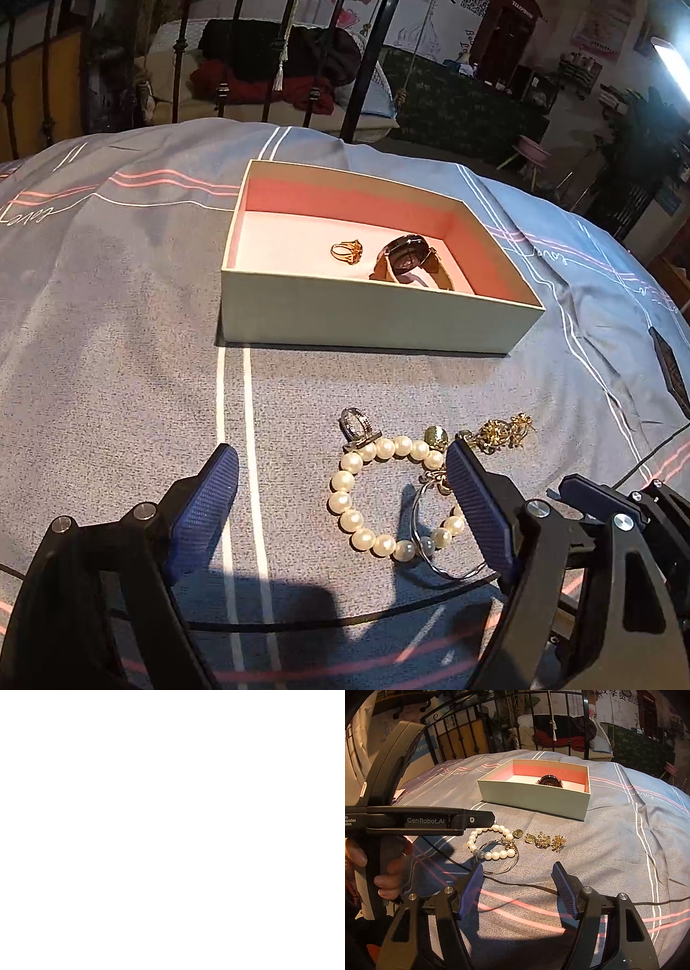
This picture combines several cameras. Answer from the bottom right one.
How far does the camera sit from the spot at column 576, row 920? 84 millimetres
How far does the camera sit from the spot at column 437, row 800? 311 millimetres
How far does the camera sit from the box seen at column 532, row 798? 206 millimetres
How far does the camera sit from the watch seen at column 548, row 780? 240 millimetres
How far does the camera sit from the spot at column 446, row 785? 383 millimetres
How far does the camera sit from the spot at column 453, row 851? 169 millimetres
